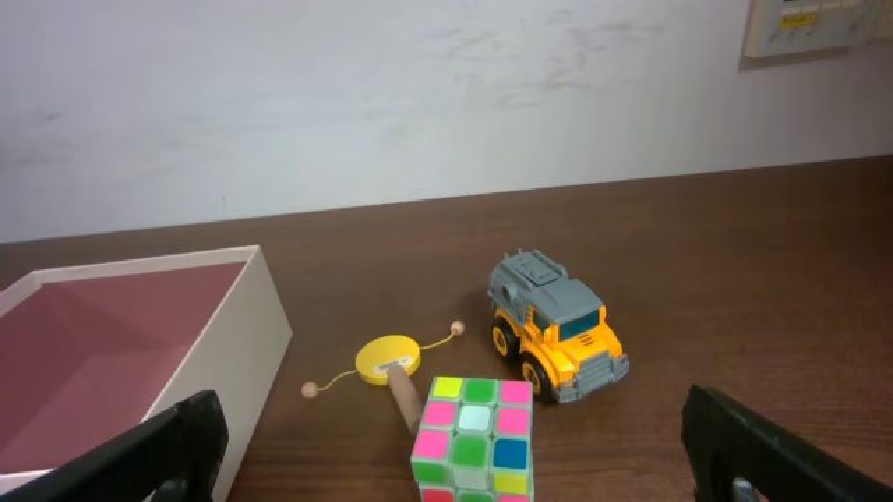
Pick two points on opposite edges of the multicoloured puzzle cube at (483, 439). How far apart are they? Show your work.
Physical size: about 5.6 cm
Edges: (417, 439), (530, 439)
Apparent size = 530 - 417 = 113 px
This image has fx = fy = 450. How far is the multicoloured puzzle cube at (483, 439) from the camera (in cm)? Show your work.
Distance from the camera = focal length * physical size / apparent size = 450 * 5.6 / 113 = 22.3 cm
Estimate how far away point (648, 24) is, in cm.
52.3
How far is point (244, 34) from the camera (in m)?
0.535
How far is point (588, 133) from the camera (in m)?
0.587
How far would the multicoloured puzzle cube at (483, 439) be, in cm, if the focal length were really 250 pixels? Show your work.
Distance from the camera = focal length * physical size / apparent size = 250 * 5.6 / 113 = 12.4 cm
